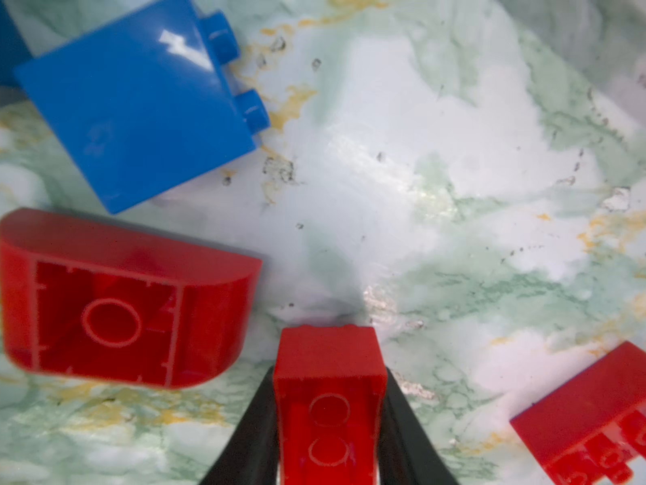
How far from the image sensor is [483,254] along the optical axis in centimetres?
9.9

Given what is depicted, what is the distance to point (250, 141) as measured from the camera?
0.06 metres

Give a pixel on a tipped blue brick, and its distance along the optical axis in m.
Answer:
(141,105), 0.058 m

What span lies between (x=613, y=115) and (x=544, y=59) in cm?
3.3

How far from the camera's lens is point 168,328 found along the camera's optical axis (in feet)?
0.26

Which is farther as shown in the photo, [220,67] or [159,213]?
[159,213]

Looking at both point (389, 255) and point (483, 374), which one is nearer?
point (389, 255)

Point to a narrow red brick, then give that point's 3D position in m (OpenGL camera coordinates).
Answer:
[328, 403], at (0.002, -0.043, -0.081)

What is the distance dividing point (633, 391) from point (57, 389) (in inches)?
8.69

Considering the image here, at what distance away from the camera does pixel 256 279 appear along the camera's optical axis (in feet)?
0.28

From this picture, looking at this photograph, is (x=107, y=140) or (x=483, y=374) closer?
(x=107, y=140)

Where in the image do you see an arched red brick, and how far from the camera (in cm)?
[120, 302], 6.7 cm

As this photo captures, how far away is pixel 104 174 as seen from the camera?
0.06m

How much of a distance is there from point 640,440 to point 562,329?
0.04 meters

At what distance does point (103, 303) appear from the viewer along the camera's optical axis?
6.9cm

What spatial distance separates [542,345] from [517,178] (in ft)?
0.24

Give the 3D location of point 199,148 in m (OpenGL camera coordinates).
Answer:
(-0.028, 0.021, -0.062)

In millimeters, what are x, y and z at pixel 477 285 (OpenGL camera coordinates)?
(59, -15, -103)

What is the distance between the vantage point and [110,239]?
2.81 inches

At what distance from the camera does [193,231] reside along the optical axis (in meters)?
0.09
